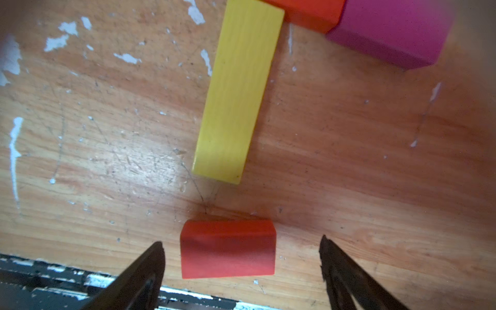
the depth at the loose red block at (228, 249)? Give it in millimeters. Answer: 110 mm
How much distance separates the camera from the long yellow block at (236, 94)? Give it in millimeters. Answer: 92 mm
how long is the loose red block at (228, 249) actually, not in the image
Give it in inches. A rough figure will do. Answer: 2 in
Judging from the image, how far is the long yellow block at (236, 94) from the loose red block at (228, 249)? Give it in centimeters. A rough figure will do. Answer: 9 cm
